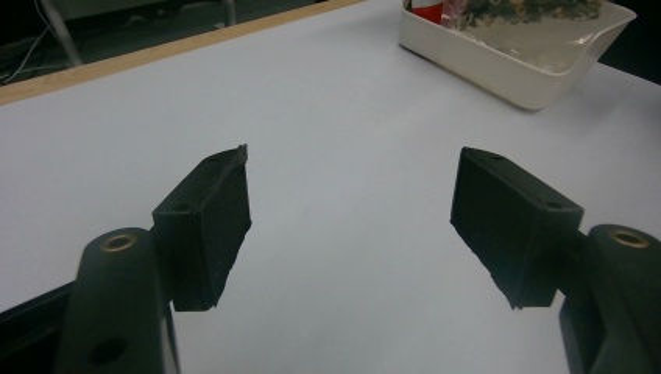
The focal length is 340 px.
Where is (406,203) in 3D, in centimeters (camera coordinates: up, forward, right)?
(-1.4, 27.6, 6.3)

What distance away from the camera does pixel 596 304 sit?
0.204ft

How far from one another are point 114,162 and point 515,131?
0.388 metres

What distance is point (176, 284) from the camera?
75 millimetres

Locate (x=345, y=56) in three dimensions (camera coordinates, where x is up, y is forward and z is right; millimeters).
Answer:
(170, 442, 21)

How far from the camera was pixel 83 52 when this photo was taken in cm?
165.4

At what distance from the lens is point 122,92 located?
0.348 metres

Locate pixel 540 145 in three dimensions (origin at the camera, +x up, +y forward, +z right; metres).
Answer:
(0.042, 0.346, 0.218)

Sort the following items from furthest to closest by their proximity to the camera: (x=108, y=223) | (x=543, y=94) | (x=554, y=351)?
1. (x=543, y=94)
2. (x=108, y=223)
3. (x=554, y=351)

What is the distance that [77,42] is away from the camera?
171.0 centimetres

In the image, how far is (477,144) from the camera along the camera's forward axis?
339mm

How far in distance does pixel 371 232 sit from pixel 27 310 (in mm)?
210

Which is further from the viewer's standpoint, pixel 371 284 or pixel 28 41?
pixel 28 41

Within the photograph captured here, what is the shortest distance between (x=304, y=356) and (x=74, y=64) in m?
1.739

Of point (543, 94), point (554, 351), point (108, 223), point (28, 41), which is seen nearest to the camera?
point (554, 351)

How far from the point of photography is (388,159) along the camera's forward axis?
31.1cm

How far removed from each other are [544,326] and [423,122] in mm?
215

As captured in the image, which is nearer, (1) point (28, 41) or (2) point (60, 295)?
(2) point (60, 295)

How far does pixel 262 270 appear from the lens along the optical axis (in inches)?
8.79

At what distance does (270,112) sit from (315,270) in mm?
184

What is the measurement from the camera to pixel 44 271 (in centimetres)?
20.9

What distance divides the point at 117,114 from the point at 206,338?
0.244 meters

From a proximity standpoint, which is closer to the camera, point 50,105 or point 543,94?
point 50,105
